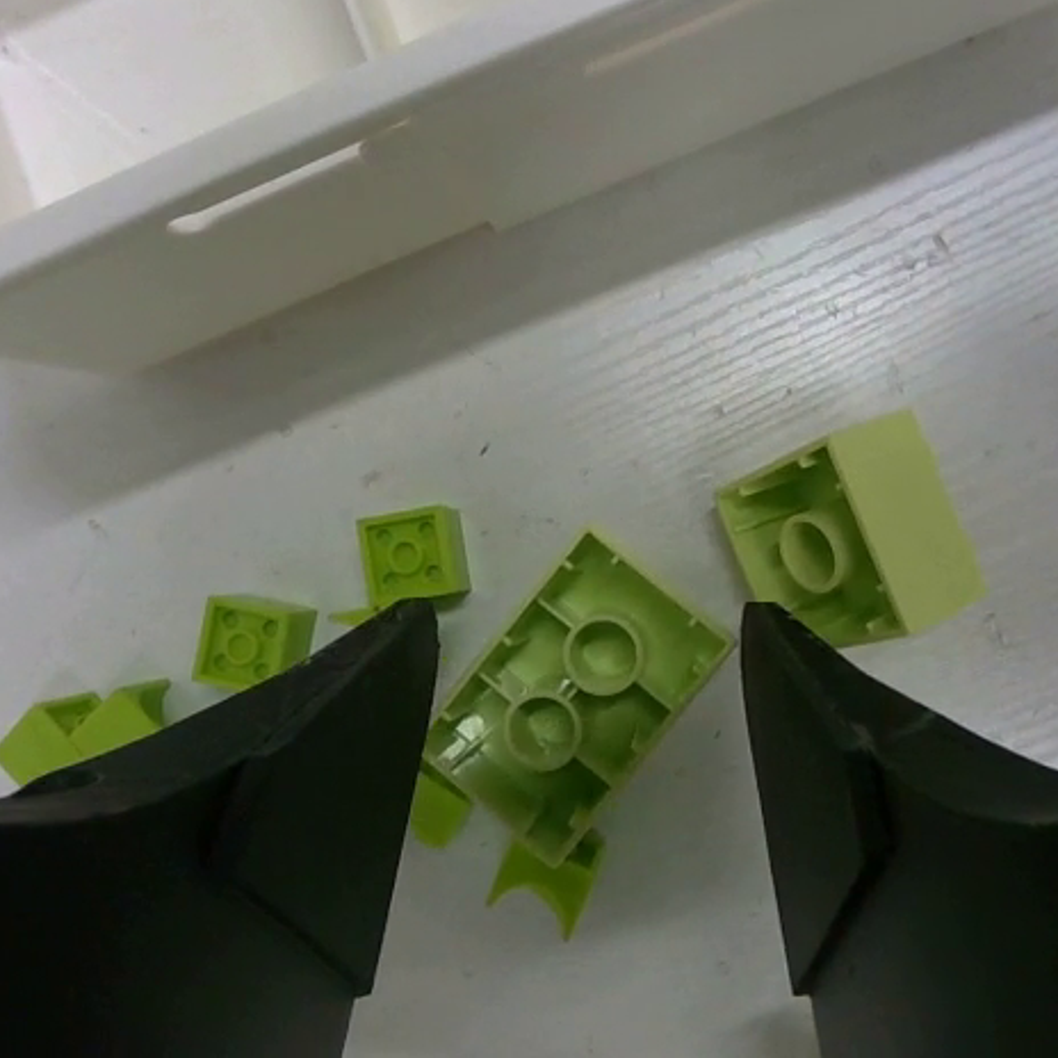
Determine whether the lime-green lego brick at column 844, row 532 is narrower than 80 millimetres.
Options: Yes | No
=> Yes
Which would the camera see as farther away: the lime-green lego brick at column 844, row 532 or the green brick at column 256, row 637?
Options: the lime-green lego brick | the green brick
=> the green brick
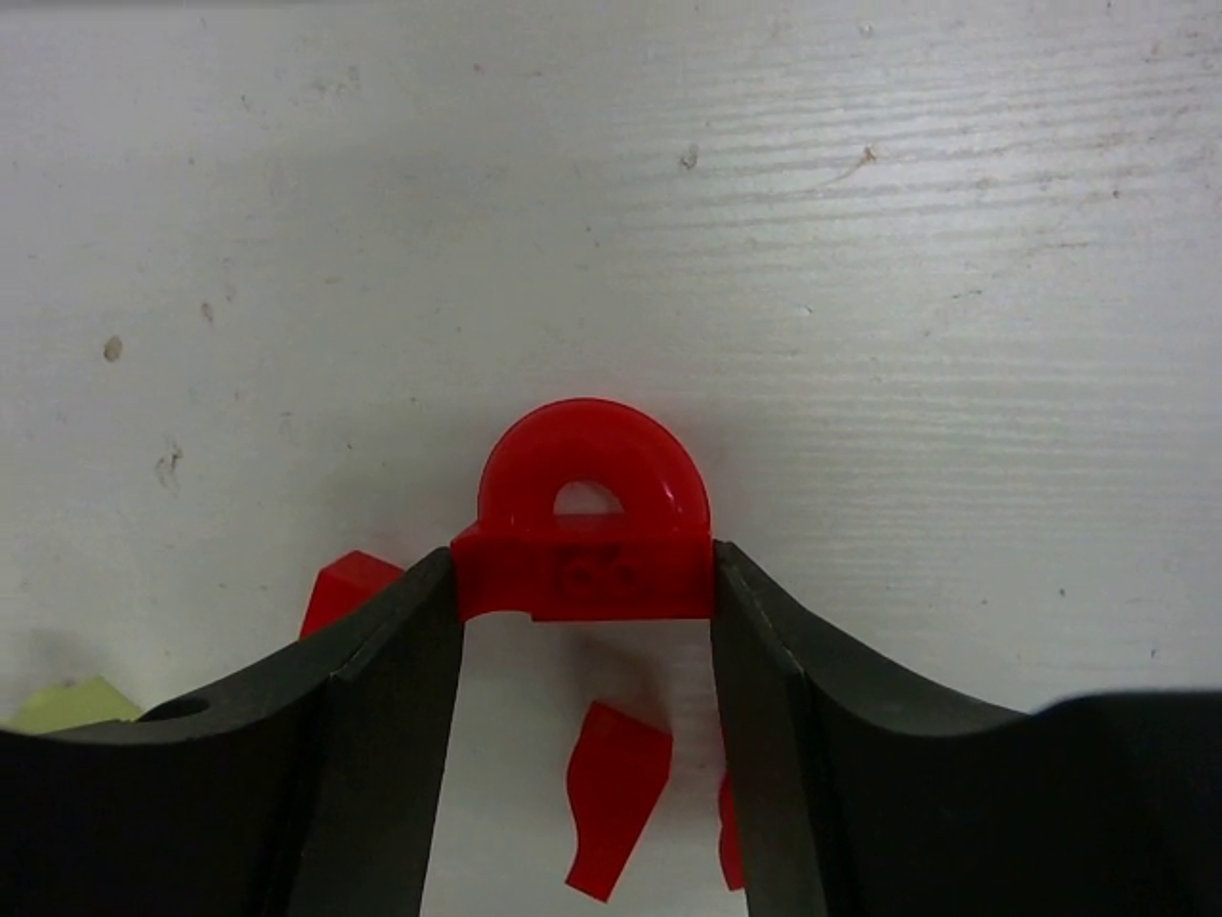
Determine whether the red sloped lego at column 621, row 755 is narrower than 30 millimetres.
Options: Yes | No
=> Yes
